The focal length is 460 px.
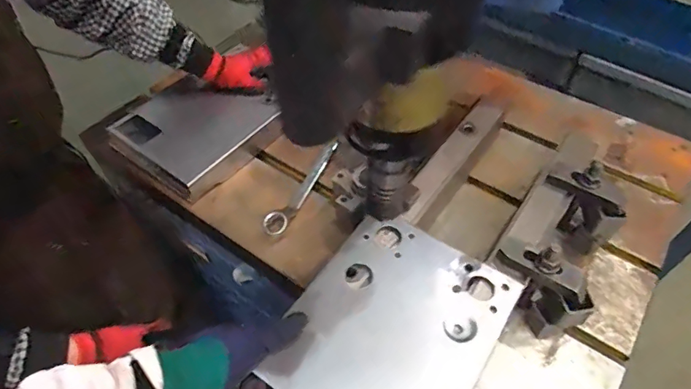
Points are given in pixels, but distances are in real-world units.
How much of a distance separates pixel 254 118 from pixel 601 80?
0.93m

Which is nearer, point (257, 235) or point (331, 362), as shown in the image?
point (331, 362)

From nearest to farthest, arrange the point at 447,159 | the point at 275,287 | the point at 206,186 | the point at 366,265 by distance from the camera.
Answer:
1. the point at 366,265
2. the point at 447,159
3. the point at 206,186
4. the point at 275,287

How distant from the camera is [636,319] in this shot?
594mm

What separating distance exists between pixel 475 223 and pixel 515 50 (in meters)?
0.70

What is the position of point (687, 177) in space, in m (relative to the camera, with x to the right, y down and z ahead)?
(0.549, -0.028, 0.745)

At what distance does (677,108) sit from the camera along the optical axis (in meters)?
1.16

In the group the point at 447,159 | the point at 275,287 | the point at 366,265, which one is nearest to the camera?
the point at 366,265

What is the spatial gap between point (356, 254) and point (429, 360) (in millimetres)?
145

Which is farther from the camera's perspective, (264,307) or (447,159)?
(264,307)

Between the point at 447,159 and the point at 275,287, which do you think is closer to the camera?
the point at 447,159

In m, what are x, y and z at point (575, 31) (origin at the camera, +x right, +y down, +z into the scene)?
(0.567, -0.401, 1.143)

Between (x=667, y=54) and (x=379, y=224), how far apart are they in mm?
965

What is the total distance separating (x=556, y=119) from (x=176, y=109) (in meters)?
0.65

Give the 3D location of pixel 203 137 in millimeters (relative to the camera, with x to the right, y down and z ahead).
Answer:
(-236, -94, 772)

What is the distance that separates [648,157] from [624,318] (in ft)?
0.99

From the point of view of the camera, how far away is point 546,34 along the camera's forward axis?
1163mm

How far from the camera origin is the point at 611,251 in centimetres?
65.2

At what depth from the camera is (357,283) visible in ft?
1.76

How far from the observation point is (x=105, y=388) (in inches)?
14.60

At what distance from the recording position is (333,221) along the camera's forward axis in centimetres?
68.1

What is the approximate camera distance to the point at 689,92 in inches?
44.17

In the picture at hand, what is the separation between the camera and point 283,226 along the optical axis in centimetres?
65.7
